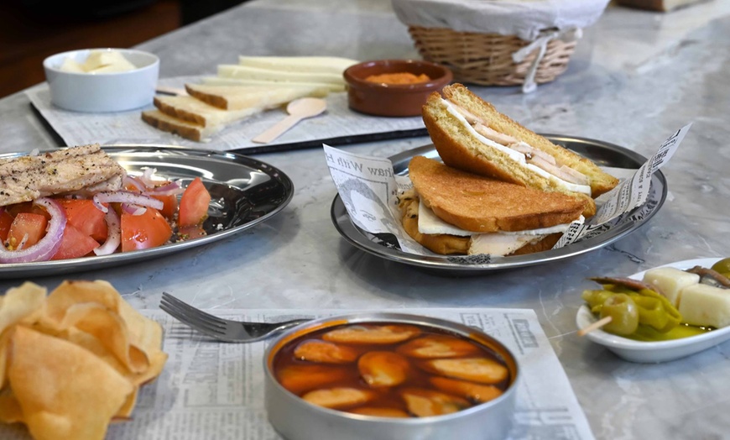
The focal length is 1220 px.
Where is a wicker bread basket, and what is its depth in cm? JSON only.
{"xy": [490, 56], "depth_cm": 110.9}
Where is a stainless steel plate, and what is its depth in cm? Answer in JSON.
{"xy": [519, 260], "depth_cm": 70.3}
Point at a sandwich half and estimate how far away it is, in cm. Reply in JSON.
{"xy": [507, 148], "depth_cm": 82.2}
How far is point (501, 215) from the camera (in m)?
0.73
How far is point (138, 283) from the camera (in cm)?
73.3
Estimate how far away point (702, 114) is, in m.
1.08
